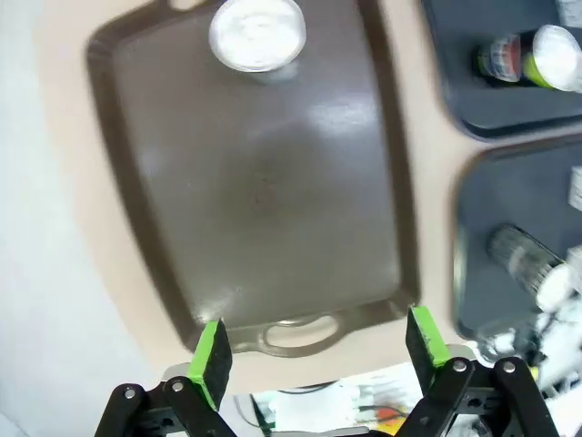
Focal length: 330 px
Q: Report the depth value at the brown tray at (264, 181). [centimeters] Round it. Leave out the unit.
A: 32
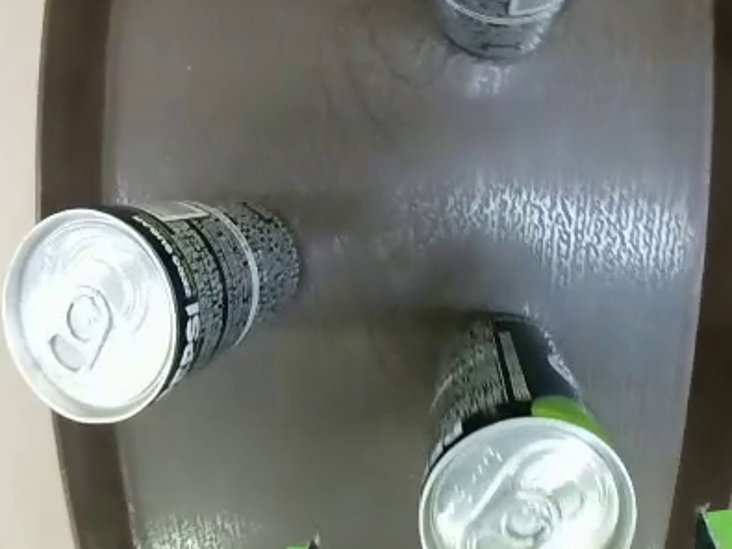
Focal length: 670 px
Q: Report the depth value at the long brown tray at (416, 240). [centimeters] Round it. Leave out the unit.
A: 26
